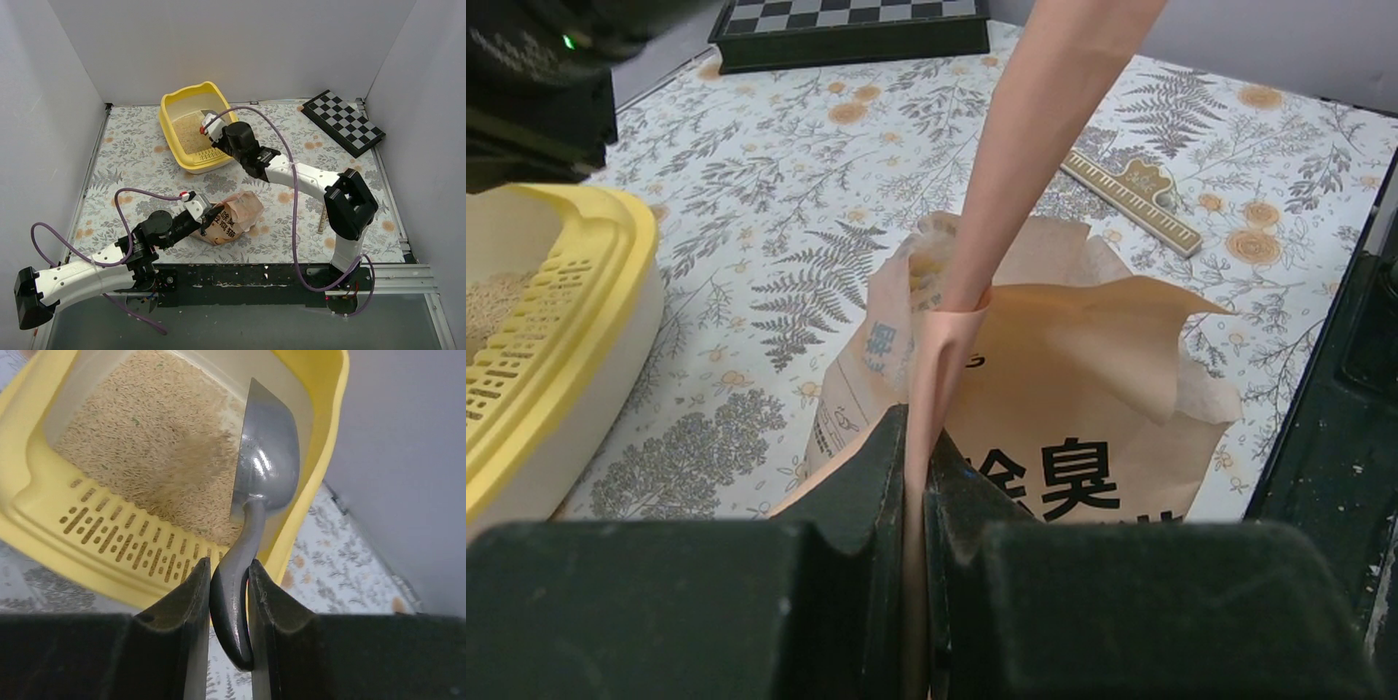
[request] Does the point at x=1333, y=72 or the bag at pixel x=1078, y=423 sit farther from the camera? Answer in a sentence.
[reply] The point at x=1333, y=72, it's more distant.
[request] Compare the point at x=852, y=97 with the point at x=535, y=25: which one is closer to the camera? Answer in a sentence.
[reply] The point at x=535, y=25 is nearer the lens.
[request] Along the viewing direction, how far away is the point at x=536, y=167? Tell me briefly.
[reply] Close to 0.235 meters.
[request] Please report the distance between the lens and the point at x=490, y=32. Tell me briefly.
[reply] Maybe 0.164 meters.
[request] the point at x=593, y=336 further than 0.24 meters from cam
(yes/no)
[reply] Yes
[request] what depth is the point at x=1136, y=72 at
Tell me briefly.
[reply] Roughly 0.598 meters from the viewpoint.
